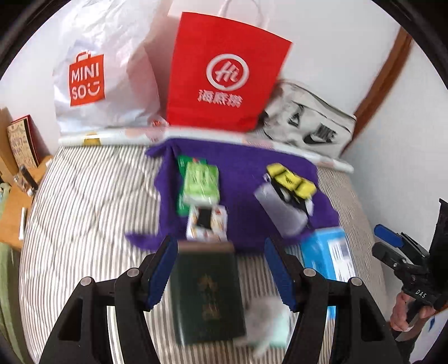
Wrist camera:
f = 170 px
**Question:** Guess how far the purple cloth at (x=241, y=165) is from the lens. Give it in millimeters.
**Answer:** 354

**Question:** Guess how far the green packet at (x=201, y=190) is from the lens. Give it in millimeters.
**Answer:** 253

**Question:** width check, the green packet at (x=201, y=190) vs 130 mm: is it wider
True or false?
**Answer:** False.

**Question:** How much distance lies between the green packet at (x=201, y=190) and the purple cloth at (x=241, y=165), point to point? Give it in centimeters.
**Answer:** 13.6

